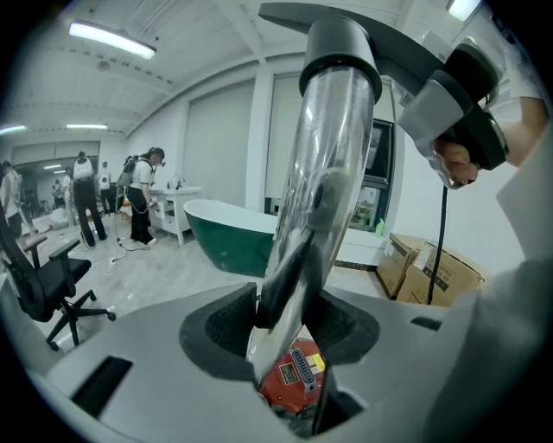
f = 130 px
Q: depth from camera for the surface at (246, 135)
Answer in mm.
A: 1612
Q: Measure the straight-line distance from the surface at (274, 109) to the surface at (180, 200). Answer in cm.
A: 176
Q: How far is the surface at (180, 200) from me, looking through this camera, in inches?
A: 60
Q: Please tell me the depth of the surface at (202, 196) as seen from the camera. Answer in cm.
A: 191
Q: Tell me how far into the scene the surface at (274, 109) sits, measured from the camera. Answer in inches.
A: 57
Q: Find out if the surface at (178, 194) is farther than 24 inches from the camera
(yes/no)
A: yes
